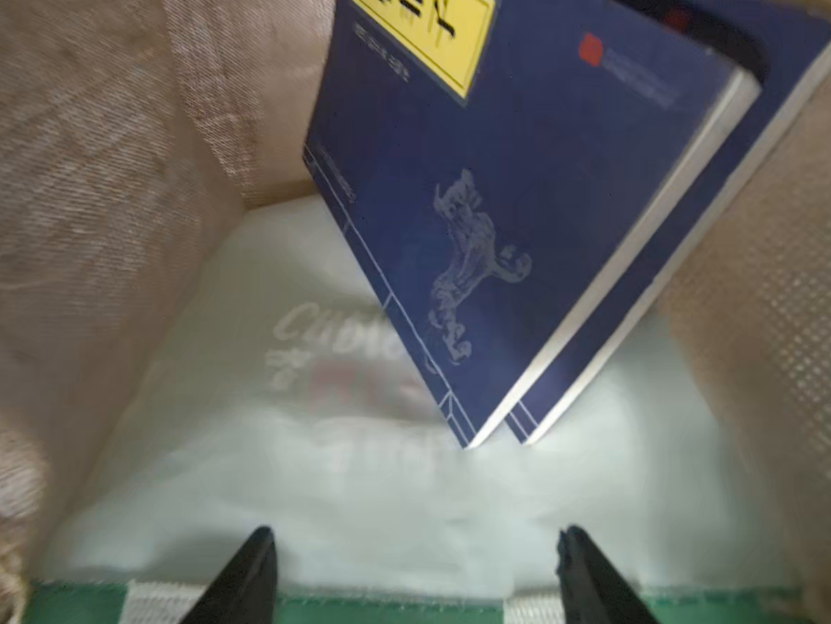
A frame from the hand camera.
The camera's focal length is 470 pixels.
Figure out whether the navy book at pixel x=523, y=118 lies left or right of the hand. right
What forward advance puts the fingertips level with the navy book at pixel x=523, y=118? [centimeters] 7.8
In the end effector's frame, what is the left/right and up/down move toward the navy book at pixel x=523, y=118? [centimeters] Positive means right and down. [2.9, -6.7]
